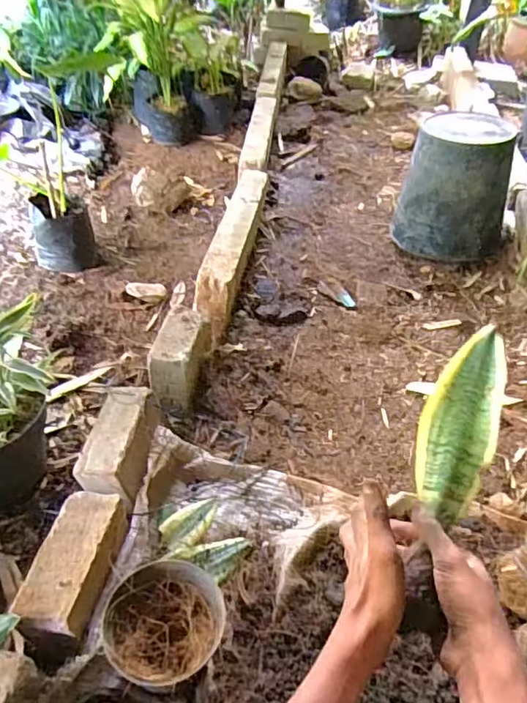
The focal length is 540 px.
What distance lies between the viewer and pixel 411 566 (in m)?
0.465

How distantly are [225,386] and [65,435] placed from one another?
323 mm

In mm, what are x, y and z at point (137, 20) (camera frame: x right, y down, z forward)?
(-417, -1093, 1783)

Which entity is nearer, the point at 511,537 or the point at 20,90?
the point at 511,537

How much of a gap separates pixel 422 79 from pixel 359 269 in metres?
1.579

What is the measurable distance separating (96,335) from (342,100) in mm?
1738

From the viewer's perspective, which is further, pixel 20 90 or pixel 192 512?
pixel 20 90

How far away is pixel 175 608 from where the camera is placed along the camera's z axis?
695 mm

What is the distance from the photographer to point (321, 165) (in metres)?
1.985

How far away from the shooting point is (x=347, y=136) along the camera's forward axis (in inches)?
84.07

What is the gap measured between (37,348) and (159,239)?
1.855 ft

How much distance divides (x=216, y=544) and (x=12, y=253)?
3.371 ft

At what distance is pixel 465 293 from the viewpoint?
145.1 cm

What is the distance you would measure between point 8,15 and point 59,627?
2.015 m

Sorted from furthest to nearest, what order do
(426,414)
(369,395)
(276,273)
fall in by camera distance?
(276,273) > (369,395) > (426,414)

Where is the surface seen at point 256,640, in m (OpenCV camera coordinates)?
(-0.010, 0.398, 0.742)

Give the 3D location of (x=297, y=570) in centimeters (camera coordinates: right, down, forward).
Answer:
(5.2, 33.4, 82.2)

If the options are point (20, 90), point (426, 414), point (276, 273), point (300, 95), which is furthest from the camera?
point (300, 95)

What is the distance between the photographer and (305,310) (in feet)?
4.435

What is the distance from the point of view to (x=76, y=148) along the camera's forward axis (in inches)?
73.33

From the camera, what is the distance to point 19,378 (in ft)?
2.689

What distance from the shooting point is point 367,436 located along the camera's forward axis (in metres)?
1.069

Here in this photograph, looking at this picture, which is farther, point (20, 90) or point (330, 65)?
point (330, 65)
